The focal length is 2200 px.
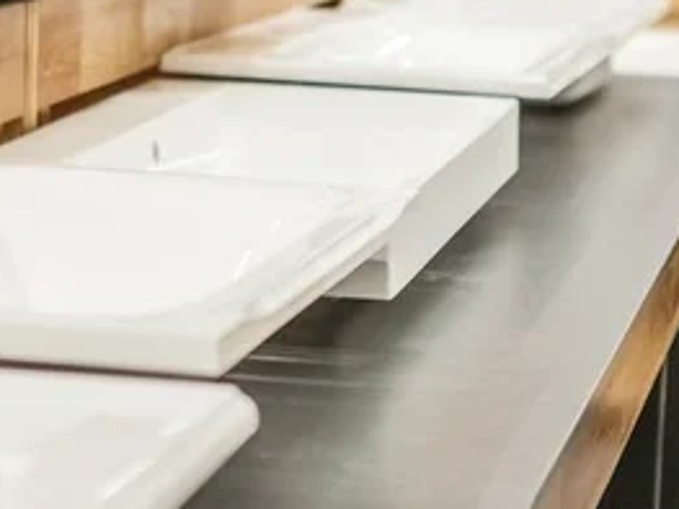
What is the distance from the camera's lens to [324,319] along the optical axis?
1728 mm

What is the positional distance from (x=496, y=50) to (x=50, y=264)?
1.14 metres

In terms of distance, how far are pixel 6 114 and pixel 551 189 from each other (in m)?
0.61

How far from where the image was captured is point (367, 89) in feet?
8.11

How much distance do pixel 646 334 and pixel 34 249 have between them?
543 mm

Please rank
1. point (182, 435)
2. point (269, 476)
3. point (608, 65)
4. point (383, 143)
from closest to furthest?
point (182, 435), point (269, 476), point (383, 143), point (608, 65)

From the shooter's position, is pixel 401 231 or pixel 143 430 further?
pixel 401 231

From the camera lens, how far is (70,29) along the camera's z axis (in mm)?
2193

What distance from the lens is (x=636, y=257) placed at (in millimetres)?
2002

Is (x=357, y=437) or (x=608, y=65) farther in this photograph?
(x=608, y=65)

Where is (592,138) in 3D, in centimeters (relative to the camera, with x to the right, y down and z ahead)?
(31, -14, 269)

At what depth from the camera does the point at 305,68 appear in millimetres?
2480

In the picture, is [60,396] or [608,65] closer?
[60,396]

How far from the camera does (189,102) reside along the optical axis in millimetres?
2306

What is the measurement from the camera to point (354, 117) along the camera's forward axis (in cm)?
227

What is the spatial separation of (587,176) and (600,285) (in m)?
0.55

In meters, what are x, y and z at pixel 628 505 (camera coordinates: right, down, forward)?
(0.35, 0.30, 2.63)

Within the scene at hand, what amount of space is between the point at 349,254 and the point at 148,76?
42.0 inches

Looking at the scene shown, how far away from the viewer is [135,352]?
4.12 ft

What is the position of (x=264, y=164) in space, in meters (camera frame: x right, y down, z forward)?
(-0.07, -0.09, 2.08)

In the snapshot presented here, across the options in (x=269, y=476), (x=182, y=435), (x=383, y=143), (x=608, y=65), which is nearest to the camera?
(x=182, y=435)

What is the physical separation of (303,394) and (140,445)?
42 centimetres

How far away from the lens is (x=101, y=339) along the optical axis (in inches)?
49.6
